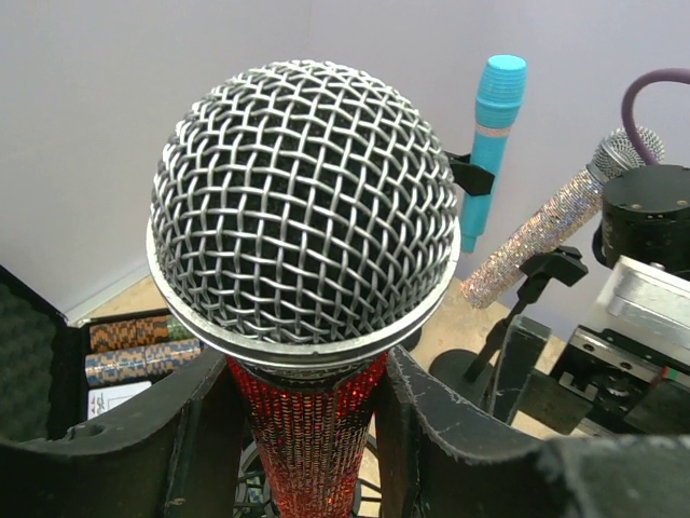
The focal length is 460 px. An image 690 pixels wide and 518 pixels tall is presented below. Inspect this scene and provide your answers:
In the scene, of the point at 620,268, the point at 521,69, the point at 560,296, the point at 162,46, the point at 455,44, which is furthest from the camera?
the point at 560,296

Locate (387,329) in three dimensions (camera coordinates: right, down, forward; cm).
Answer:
(0.7, 1.1, 7.5)

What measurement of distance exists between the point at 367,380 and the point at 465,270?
2.533 ft

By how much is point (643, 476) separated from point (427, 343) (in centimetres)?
70.2

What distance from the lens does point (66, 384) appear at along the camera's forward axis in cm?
52.6

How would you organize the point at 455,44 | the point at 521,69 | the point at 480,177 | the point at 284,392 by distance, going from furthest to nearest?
the point at 455,44, the point at 480,177, the point at 521,69, the point at 284,392

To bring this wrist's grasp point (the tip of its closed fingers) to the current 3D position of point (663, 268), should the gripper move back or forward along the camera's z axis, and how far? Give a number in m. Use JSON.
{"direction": "forward", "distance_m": 0.127}

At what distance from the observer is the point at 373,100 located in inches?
2.83

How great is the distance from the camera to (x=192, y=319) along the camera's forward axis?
7.3 centimetres

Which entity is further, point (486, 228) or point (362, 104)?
point (486, 228)

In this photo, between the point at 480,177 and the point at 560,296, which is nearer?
the point at 480,177

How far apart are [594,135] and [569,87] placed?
0.233ft

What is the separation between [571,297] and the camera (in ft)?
2.472

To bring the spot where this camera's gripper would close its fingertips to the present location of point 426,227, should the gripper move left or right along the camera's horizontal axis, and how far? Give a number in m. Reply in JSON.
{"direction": "right", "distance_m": 0.024}

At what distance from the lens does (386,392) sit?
0.318 ft

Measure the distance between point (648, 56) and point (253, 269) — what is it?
2.122ft

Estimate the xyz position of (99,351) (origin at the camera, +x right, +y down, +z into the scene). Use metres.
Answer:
(-0.305, 0.114, 0.564)

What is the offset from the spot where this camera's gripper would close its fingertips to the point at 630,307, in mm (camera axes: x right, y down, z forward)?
(143, -3, 68)

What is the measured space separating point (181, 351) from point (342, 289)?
565 mm

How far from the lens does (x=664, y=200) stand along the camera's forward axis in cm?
26.6

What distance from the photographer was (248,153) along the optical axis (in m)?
0.067

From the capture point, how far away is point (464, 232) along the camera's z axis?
1.863ft

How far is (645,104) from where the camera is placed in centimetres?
56.8

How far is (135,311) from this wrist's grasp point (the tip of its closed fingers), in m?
0.594

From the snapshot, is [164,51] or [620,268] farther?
[164,51]

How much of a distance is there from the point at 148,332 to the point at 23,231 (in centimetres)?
18.9

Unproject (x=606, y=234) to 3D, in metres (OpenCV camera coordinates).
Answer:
(0.167, -0.015, 0.298)
